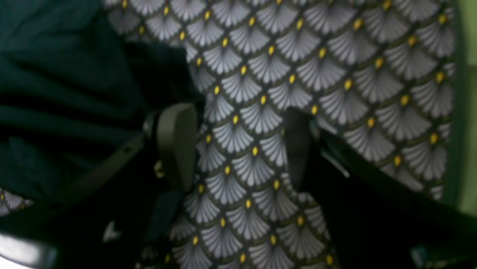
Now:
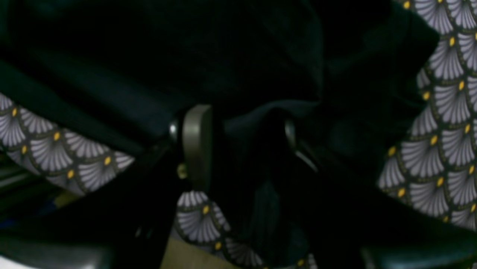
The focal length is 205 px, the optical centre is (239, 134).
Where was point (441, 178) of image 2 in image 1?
[254, 147]
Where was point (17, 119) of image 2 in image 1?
out of view
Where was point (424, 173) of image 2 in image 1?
[238, 148]
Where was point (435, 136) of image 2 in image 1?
[235, 116]
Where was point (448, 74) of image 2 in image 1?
[229, 67]
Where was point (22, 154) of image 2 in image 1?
out of view
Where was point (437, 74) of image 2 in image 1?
[219, 71]
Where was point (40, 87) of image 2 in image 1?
out of view
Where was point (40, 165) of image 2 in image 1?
out of view
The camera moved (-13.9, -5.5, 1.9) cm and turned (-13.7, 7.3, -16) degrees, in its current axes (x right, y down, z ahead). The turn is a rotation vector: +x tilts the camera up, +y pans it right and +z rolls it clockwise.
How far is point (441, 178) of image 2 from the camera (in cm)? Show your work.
In image 1: (254, 147)
Lens distortion: small
Corrected for the turn = (254, 147) rotated by (13.7, -7.3, 16) degrees = (231, 98)
Disparity in x = 231 - 441 = -210 px
Pixels from centre = 231 - 239 = -8 px
Depth = (focal length * move right - pixels from centre * move ahead) / disparity = (205 * (-13.9) - (-8) * 1.9) / (-210) = (-2849.5 - (-15.2)) / (-210) = -2834.3 / (-210) = 13.5 cm
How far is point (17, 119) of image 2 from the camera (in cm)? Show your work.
In image 1: out of view, so can't triangulate
Estimated depth ≈ 13.7 cm
